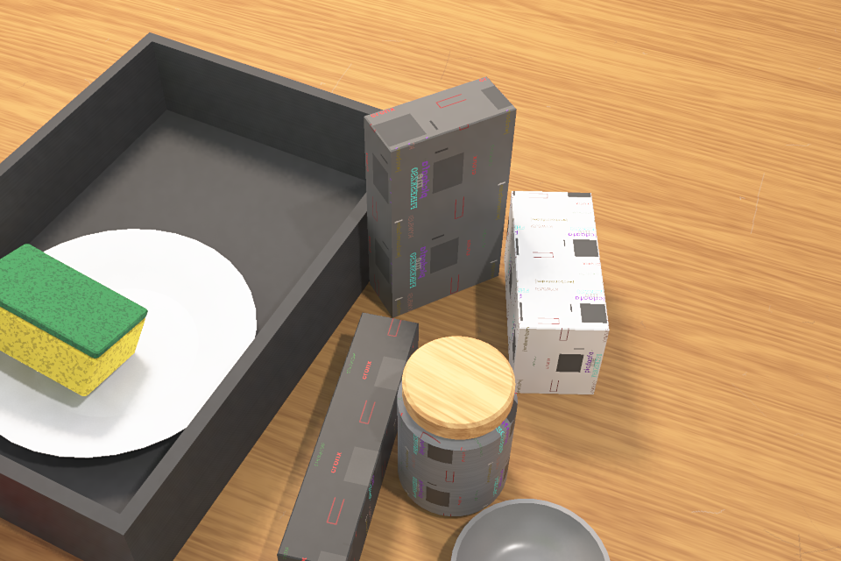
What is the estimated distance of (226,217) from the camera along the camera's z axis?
0.815 metres

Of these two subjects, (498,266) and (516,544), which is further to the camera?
(498,266)

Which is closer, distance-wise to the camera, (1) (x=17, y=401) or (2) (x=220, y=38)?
(1) (x=17, y=401)

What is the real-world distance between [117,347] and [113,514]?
146mm

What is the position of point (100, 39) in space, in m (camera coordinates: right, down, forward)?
(-0.302, -0.228, 0.972)

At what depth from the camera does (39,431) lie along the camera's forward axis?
0.663 metres

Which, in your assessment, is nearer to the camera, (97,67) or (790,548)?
(790,548)

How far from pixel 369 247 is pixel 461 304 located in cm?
8.2

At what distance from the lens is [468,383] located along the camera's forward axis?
23.23 inches

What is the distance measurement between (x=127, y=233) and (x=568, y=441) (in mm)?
359

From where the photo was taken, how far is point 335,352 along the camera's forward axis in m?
0.732

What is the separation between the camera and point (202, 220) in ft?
2.665

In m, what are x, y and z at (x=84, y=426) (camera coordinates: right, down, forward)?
(-0.220, 0.096, 0.675)

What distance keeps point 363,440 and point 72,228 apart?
324 millimetres

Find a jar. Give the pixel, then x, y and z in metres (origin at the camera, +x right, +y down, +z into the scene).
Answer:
[455, 425], at (0.020, 0.081, 0.572)

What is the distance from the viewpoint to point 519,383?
0.702 meters

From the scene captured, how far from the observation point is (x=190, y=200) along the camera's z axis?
82.7cm

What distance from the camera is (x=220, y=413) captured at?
61.4 cm
